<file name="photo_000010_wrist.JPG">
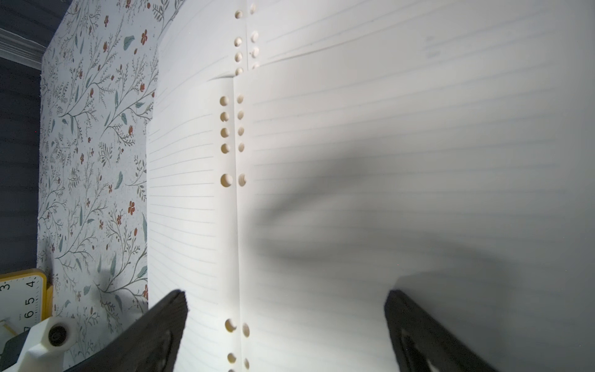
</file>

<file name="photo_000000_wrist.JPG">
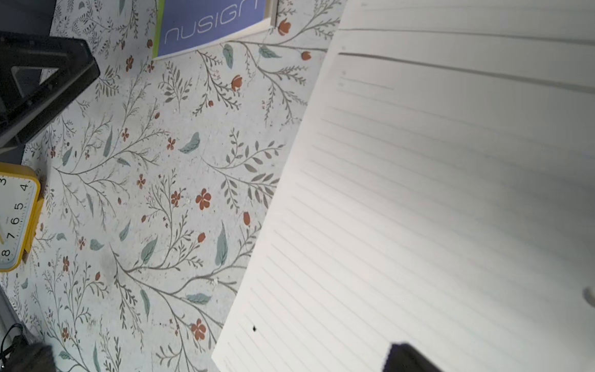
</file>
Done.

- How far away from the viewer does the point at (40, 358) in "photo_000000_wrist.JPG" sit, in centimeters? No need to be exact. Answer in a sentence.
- The point at (40, 358) in "photo_000000_wrist.JPG" is at a depth of 8 cm.
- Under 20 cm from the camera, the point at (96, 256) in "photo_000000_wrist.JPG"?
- no
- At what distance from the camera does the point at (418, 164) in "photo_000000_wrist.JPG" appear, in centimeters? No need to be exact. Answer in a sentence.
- Along the camera's viewing axis, the point at (418, 164) in "photo_000000_wrist.JPG" is 20 cm out.
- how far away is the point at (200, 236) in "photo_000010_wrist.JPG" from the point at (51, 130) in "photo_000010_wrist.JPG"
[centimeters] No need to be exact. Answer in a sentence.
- distance from the point at (51, 130) in "photo_000010_wrist.JPG" to the point at (200, 236) in "photo_000010_wrist.JPG" is roughly 58 cm
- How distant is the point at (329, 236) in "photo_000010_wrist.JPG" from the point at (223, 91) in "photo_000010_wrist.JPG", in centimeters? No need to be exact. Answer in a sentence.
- Taking depth into account, the point at (223, 91) in "photo_000010_wrist.JPG" and the point at (329, 236) in "photo_000010_wrist.JPG" are 12 cm apart.
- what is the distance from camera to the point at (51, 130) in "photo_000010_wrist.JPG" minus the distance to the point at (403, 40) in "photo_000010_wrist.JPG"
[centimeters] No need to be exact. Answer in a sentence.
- From the camera, the point at (51, 130) in "photo_000010_wrist.JPG" is more distant than the point at (403, 40) in "photo_000010_wrist.JPG" by 37 cm.
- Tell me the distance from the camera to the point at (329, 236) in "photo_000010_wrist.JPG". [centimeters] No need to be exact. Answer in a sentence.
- Seen from the camera, the point at (329, 236) in "photo_000010_wrist.JPG" lies at a depth of 11 cm.
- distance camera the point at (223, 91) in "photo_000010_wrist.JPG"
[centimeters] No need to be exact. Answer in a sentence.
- The distance from the camera to the point at (223, 91) in "photo_000010_wrist.JPG" is 15 cm.
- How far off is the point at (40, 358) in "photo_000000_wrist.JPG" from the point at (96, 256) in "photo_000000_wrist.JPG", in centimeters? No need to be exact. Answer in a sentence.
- Taking depth into account, the point at (96, 256) in "photo_000000_wrist.JPG" and the point at (40, 358) in "photo_000000_wrist.JPG" are 32 cm apart.
